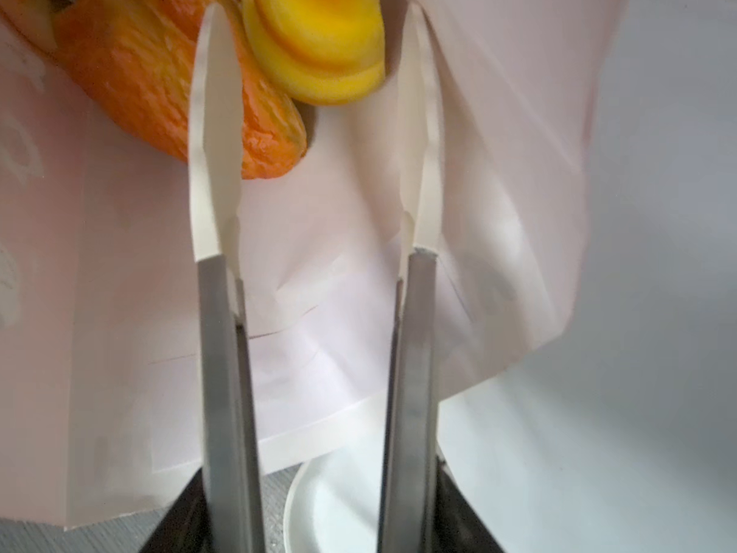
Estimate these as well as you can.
<question>Can you tell if the surface at (361, 548) is more than 30 centimetres away from the camera? Return a boolean.</question>
<answer>false</answer>
<question>Work out how far the surface at (639, 231) is from the camera's viewpoint. Roughly is fine. Say it as you would aloud.</question>
<answer>eighteen centimetres</answer>
<question>How much more depth does the surface at (333, 487) have than the surface at (454, 546)? Roughly is fine. Say it as you would aloud.</question>
<answer>twelve centimetres</answer>
<question>Range to the surface at (317, 129)? Roughly is fine. Say it as you would aloud.</question>
<answer>eighteen centimetres</answer>
<question>dist the surface at (454, 546) to the surface at (361, 548)? Roughly is fine. Say it as you would aloud.</question>
<answer>fourteen centimetres</answer>
<question>Distance between the surface at (333, 487) and the surface at (639, 231) please
Roughly is fine. Say it as you would aloud.</question>
<answer>seventeen centimetres</answer>
<question>What's the distance from my viewpoint to the surface at (672, 301)? Roughly is fine. Say it as you would aloud.</question>
<answer>eighteen centimetres</answer>
